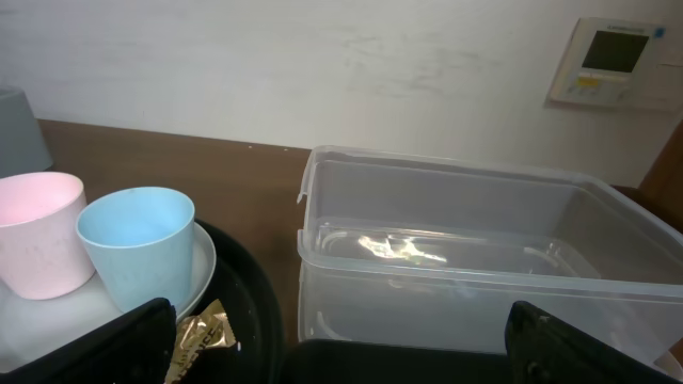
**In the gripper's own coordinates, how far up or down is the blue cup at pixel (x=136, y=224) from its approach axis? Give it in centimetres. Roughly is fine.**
down: 7

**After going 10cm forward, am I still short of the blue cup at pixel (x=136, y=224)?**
yes

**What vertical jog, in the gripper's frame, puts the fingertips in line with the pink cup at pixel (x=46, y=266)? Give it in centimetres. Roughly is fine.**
down: 9

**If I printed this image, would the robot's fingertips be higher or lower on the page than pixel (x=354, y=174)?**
lower

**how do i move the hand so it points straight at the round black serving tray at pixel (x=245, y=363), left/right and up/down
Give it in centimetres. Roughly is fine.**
left: 7 and down: 15

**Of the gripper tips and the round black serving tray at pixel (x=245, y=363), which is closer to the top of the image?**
the gripper tips

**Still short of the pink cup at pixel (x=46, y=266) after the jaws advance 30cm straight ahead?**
no

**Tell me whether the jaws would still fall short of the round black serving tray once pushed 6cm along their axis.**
yes

